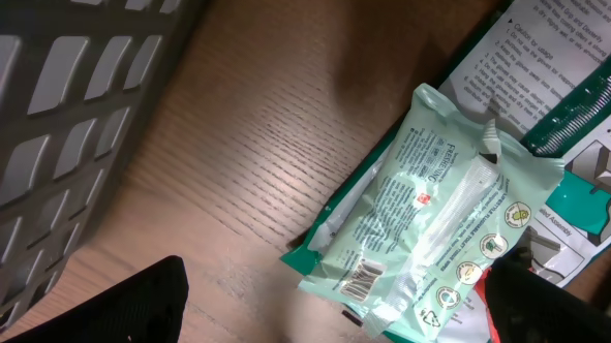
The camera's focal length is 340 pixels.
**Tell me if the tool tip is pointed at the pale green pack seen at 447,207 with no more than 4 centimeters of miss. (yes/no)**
No.

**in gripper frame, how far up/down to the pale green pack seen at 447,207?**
Down by 2.1 centimeters.

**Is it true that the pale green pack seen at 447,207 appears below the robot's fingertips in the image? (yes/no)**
No.

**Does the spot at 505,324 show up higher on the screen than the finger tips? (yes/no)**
No.

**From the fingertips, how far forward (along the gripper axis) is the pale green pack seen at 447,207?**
6.4 centimeters.

